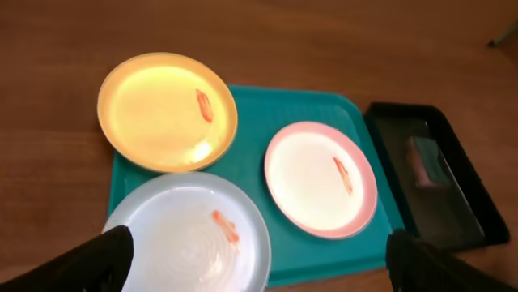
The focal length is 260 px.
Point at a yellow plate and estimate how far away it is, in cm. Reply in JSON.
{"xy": [168, 111], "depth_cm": 38.2}
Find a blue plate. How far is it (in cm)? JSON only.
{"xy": [188, 238], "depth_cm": 31.2}
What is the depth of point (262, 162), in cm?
40.2
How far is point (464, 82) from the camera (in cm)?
70.8
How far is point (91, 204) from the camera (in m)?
0.307
